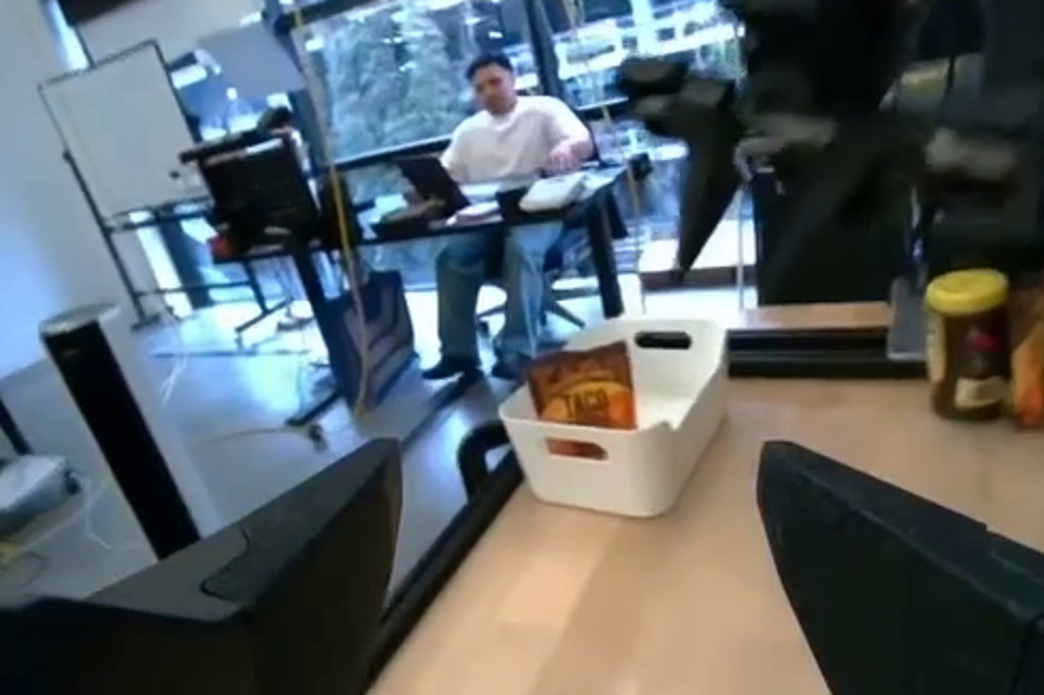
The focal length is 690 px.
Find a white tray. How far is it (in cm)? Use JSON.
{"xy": [631, 482], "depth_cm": 50.4}
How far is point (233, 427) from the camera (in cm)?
312.4
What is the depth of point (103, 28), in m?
3.901
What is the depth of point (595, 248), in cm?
232.1
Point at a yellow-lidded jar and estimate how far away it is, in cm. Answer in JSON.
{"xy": [968, 293], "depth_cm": 49.0}
